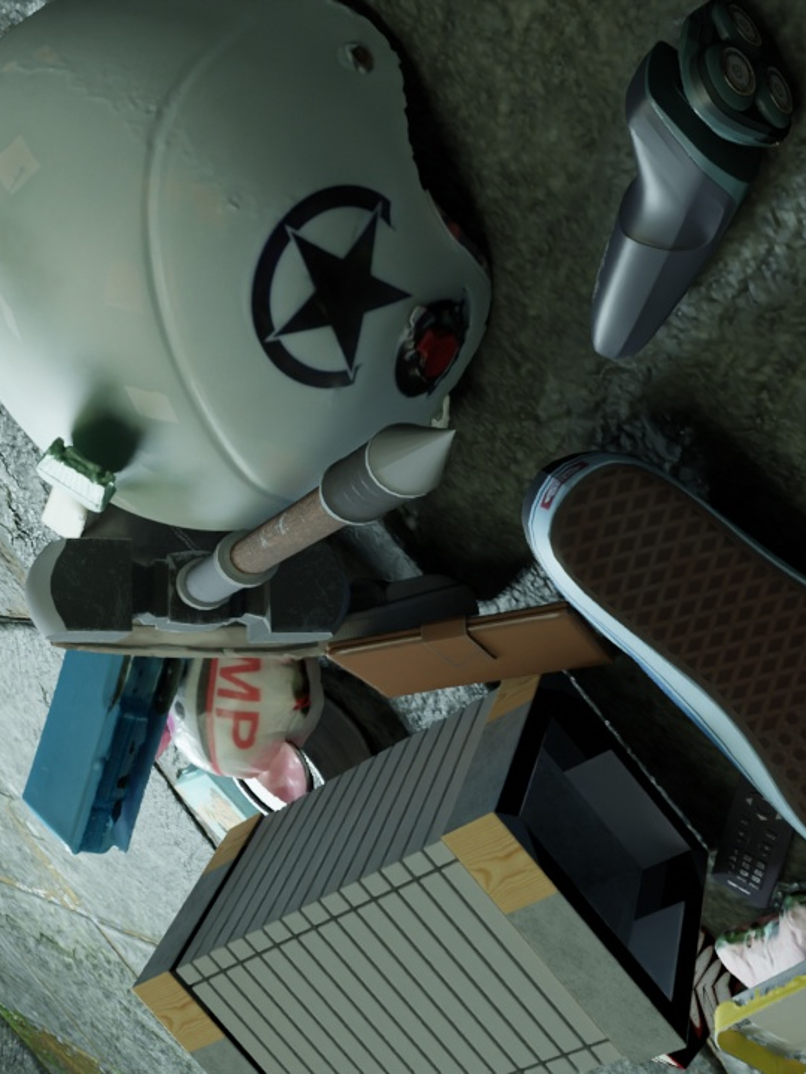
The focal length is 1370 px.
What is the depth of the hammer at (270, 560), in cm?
51.8
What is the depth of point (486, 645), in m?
0.661
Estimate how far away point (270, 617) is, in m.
0.693
